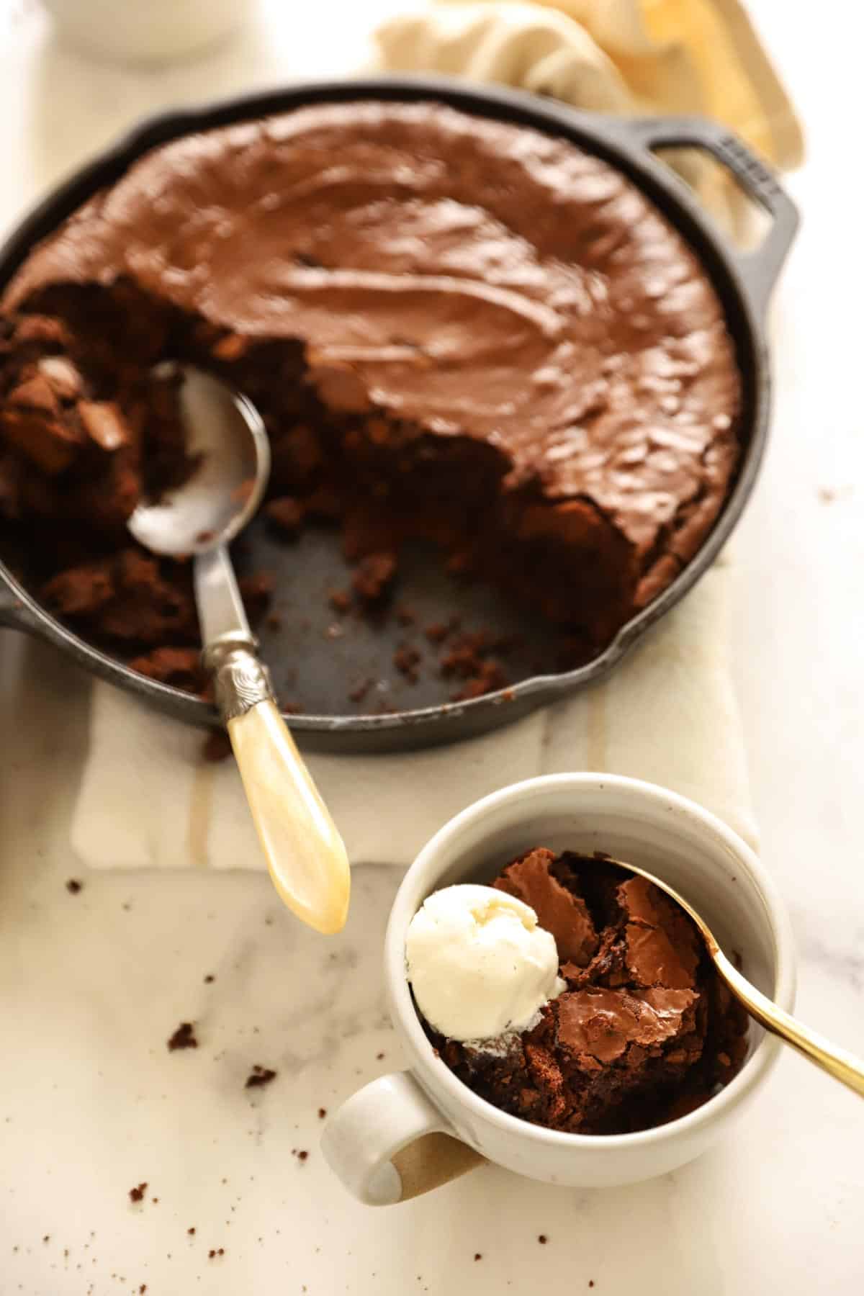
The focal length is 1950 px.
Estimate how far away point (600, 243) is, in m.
0.640
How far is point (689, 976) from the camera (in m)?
0.485
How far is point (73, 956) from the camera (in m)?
0.575
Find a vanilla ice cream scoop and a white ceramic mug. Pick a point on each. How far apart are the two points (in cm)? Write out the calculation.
Vanilla ice cream scoop: at (479, 963), depth: about 47.1 cm
White ceramic mug: at (446, 1108), depth: about 46.7 cm
Offset in the image plane: about 3.5 cm
Depth offset = 47.1 - 46.7 = 0.4 cm
Total distance = sqrt(offset in the image plane^2 + depth offset^2) = sqrt(3.5^2 + 0.4^2) = 3.5 cm
